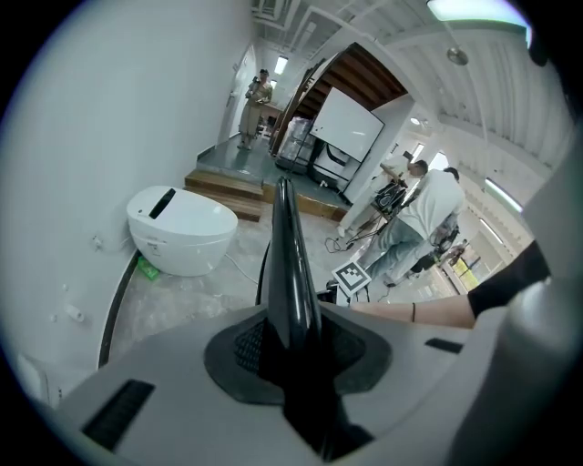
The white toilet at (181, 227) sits 59.2 cm from the camera.
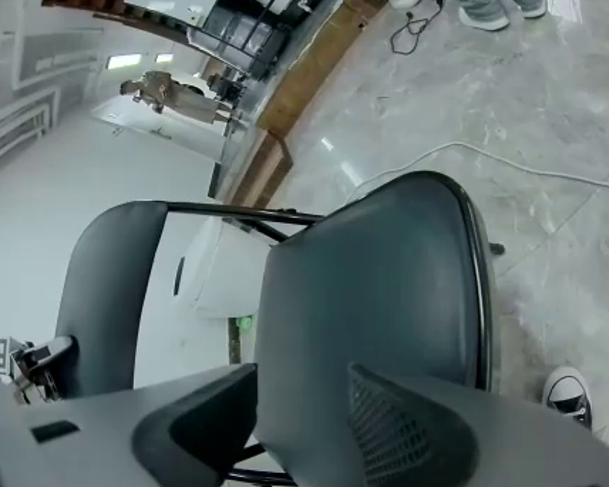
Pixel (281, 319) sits 34.7 cm from the camera.
